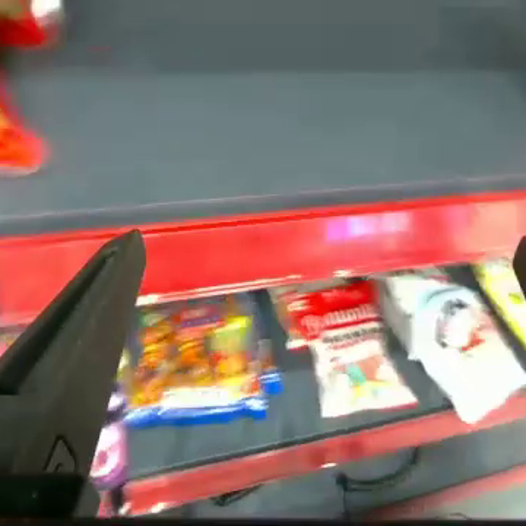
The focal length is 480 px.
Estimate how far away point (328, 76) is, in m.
0.300
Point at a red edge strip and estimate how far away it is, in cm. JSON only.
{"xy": [159, 491], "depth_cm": 45.7}
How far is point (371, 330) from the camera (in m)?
0.537
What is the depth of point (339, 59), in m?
0.314
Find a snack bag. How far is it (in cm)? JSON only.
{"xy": [335, 320], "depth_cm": 53.7}
